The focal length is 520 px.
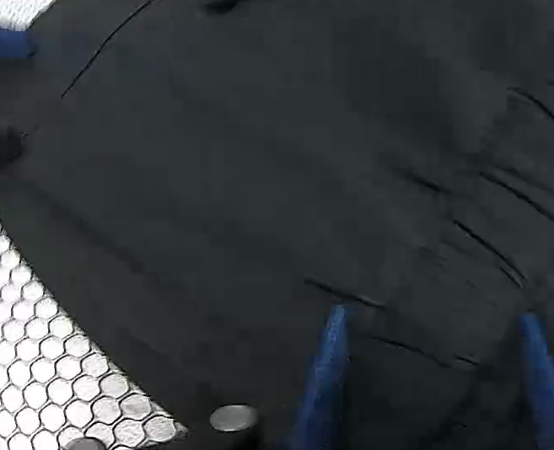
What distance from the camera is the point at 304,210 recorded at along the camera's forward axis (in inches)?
7.29

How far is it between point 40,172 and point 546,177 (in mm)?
203

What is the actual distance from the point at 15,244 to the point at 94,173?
0.046 m

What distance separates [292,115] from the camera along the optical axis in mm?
206

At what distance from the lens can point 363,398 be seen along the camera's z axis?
0.460 ft

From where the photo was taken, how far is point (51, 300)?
7.18 inches

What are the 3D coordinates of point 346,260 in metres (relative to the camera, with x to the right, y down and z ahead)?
(0.023, 0.012, 0.171)

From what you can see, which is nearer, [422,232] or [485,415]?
[485,415]

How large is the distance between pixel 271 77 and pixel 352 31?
0.141 feet

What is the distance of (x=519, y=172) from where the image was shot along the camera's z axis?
172 millimetres

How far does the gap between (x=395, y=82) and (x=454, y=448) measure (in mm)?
145

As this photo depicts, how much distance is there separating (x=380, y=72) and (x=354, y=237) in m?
0.077

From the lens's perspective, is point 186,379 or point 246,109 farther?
point 246,109

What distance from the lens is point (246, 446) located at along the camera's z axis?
7.7 cm

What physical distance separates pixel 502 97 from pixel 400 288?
93 mm

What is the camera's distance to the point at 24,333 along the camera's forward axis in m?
0.177

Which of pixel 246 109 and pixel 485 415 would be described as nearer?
pixel 485 415

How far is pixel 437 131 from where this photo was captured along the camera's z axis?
0.189 m

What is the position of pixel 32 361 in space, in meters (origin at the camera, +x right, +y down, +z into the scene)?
(-0.093, 0.049, 0.171)

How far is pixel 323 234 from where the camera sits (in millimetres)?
178

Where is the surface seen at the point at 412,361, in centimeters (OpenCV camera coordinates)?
(3.8, 4.0, 14.3)
